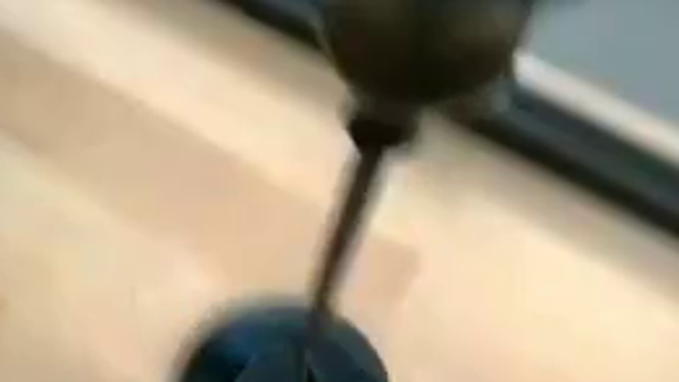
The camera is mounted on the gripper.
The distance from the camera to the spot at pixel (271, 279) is 282 mm.
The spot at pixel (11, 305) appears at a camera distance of 263 mm.
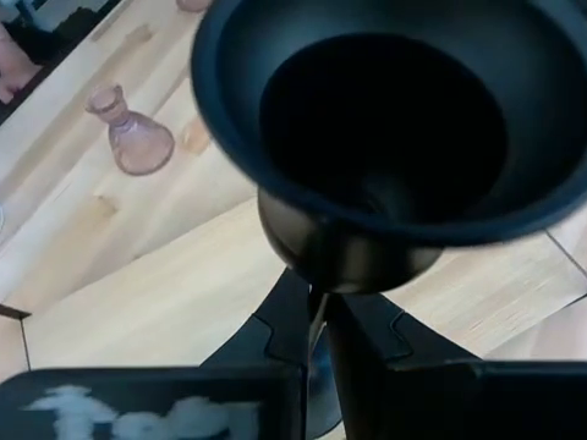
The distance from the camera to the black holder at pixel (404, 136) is 86 mm.
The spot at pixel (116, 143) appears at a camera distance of 406 mm.
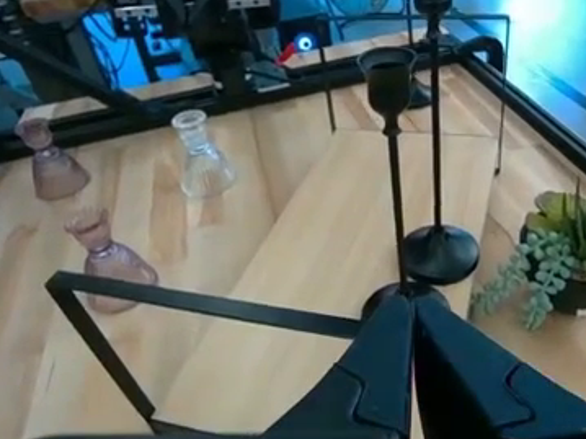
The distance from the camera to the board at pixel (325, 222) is 513 mm.
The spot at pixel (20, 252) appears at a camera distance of 650 mm.
